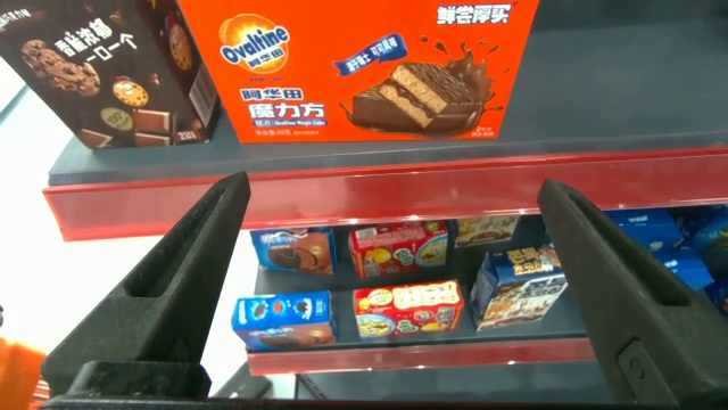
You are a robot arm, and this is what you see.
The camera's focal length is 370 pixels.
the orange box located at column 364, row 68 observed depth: 194 mm
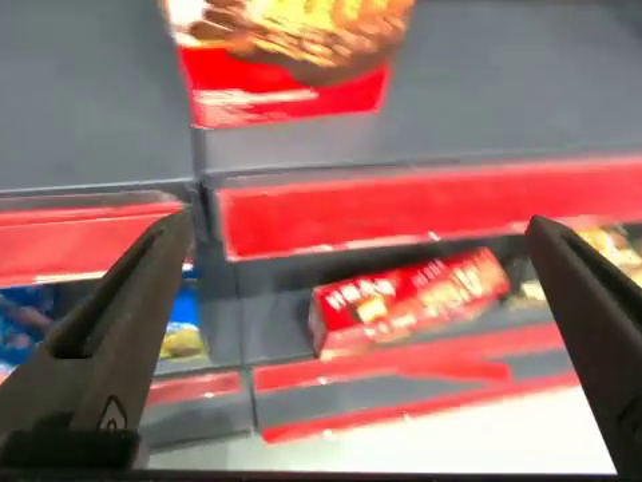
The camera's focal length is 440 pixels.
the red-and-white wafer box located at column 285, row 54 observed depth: 189 mm
